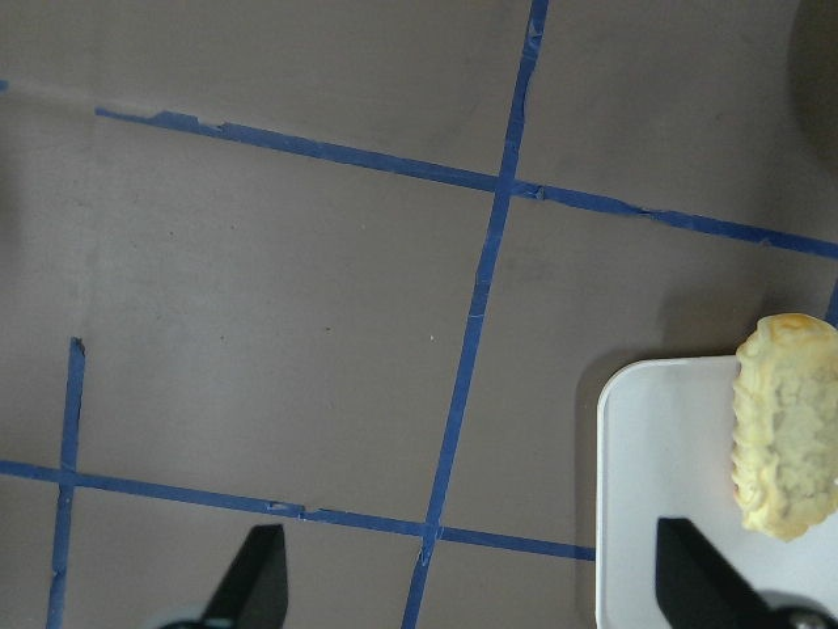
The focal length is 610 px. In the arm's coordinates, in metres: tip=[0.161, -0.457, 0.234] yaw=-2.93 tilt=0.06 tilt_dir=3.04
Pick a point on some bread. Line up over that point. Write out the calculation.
Bread: pixel (787, 383)
Where the gripper would land: (421, 357)
Offset right in the picture ≈ 0.214 m
Offset up in the picture ≈ -0.012 m
Picture right, in the arm's axes = (cos(yaw), sin(yaw)) = (cos(-2.93), sin(-2.93)) = (-0.978, -0.210)
Picture up, in the arm's axes = (-sin(yaw), cos(yaw)) = (0.210, -0.978)
Move = offset right × picture right + offset up × picture up = 0.214 × (-0.978, -0.210) + (-0.012) × (0.210, -0.978) = (-0.212, -0.033) m
Goal = tip + move = (0.161, -0.457) + (-0.212, -0.033) = (-0.051, -0.490) m
Distance to move = √((-0.212)² + (-0.033)²) = 0.215 m
Lined up before the move (within 0.02 m)? 0.215 ≥ 0.02, so no
